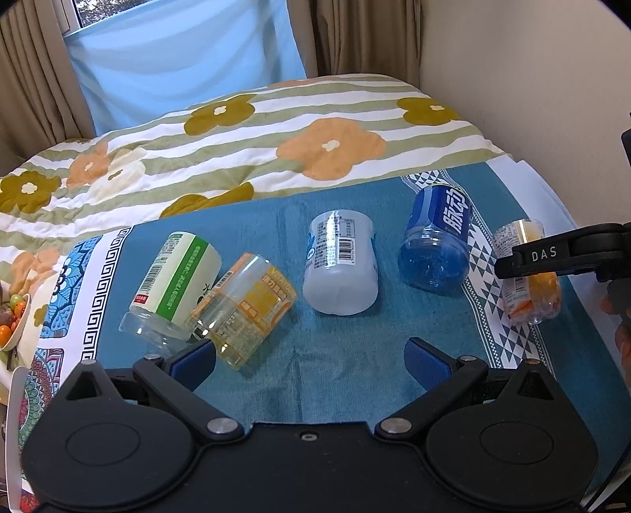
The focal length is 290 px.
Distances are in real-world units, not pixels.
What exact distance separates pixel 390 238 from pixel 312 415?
193mm

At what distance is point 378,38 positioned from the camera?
1.011 metres

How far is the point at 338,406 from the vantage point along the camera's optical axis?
0.213 m

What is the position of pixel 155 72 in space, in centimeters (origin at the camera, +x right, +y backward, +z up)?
(-74.4, -103.3, 97.4)

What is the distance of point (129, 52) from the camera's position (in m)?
0.896

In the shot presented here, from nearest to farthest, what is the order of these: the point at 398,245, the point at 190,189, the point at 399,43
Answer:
the point at 398,245
the point at 190,189
the point at 399,43

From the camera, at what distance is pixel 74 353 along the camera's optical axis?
25.6 centimetres

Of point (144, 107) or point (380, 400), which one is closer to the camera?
point (380, 400)

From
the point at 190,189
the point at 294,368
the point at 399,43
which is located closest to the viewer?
the point at 294,368

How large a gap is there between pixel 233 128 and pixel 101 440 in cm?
93.7

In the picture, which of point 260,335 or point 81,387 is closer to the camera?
point 81,387

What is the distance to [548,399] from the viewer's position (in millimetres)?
63

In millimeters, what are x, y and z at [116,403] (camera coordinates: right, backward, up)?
(-51, -60, -34)

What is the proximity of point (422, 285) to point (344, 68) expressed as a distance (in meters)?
1.307

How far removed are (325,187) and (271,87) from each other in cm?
66.1

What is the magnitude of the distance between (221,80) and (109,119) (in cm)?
64.6

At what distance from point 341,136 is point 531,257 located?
27.08 inches

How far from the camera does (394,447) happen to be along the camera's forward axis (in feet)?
0.177

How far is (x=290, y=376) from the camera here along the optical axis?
0.752ft

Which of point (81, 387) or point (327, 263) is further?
point (327, 263)

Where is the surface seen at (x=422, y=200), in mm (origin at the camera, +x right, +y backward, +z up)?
(108, -259, 69)

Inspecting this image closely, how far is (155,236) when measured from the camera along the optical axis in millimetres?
348

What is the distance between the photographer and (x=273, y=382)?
22.7 cm
